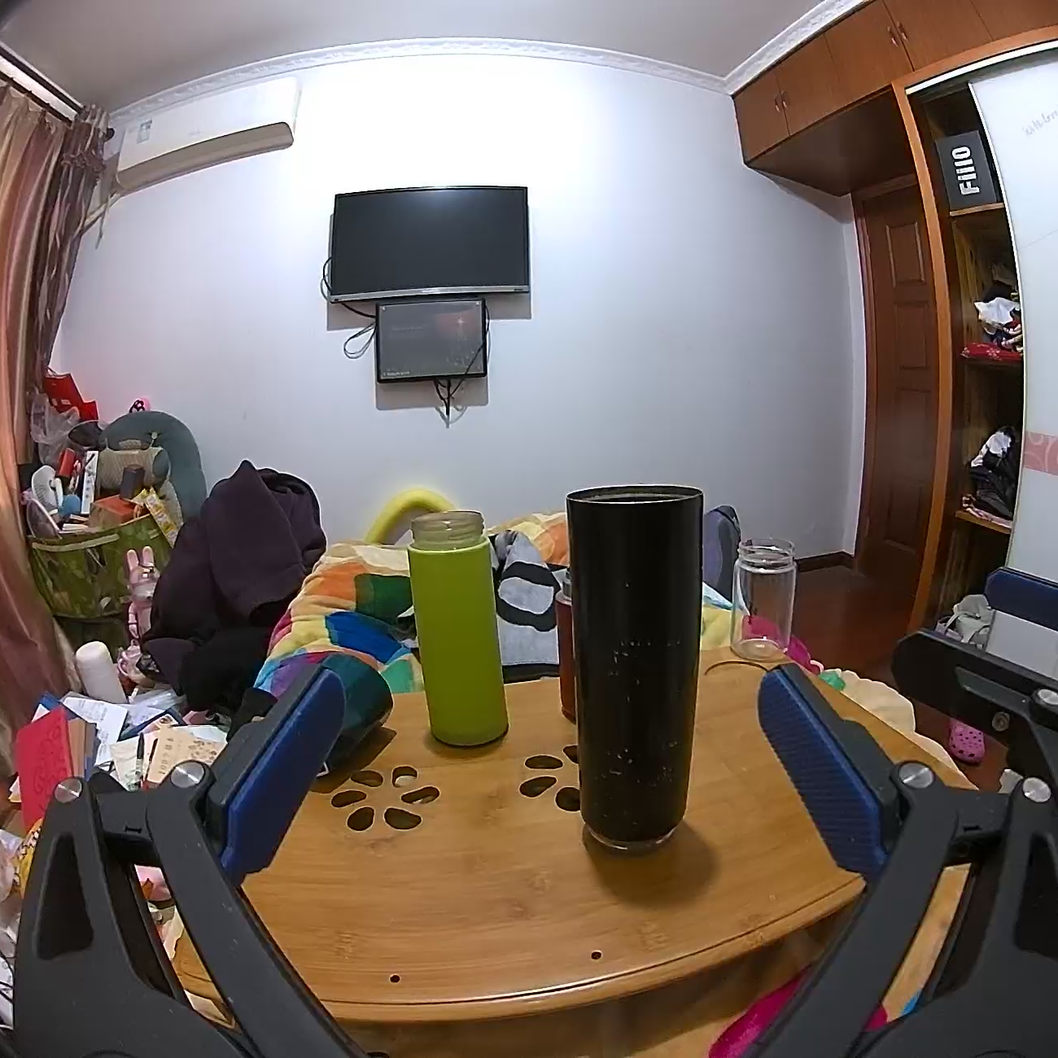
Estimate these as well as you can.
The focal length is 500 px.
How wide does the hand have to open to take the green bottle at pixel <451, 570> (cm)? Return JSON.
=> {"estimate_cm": 6.0}
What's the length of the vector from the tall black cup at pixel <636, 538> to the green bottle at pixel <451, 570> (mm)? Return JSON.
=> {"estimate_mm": 176}
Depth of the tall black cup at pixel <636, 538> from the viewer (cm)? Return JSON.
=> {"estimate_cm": 20.4}
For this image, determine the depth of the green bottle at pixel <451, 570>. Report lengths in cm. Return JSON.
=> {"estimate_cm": 34.3}
